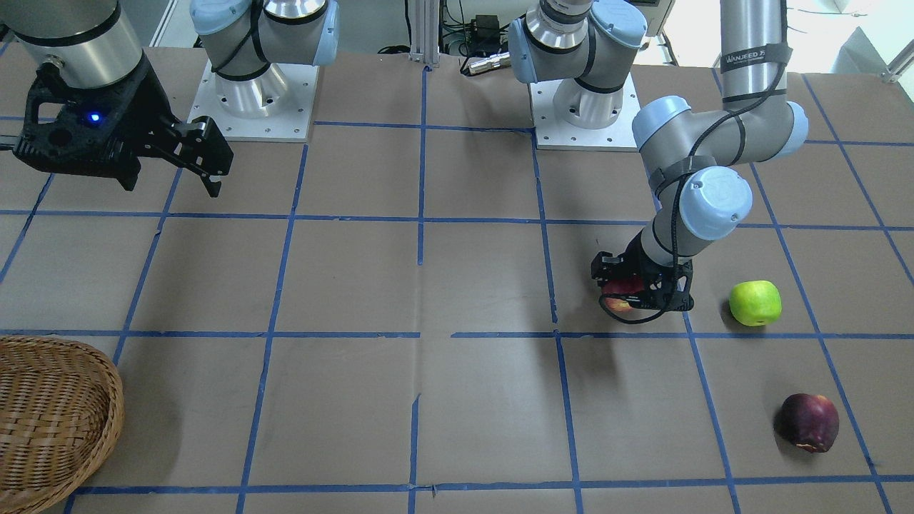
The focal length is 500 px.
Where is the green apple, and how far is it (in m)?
(751, 303), 0.841 m
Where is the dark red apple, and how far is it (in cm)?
(810, 422), 74.7 cm
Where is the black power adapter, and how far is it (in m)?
(485, 29), 2.229 m
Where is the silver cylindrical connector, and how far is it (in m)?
(498, 61), 1.173 m
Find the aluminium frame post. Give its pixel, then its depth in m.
(424, 13), 1.087 m
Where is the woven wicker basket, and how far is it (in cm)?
(62, 402), 75.3 cm
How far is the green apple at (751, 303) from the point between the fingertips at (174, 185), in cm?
87.6
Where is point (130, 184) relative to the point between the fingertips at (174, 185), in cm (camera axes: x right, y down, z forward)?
-4.4, 0.1, -0.9
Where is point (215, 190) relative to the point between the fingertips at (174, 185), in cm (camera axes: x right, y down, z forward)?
5.0, 0.8, -0.8
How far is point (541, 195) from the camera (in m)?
1.013
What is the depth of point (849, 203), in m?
1.040
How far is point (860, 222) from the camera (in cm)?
102.1
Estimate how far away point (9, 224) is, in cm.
91.8
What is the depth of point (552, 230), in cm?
97.9
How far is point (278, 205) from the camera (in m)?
0.969
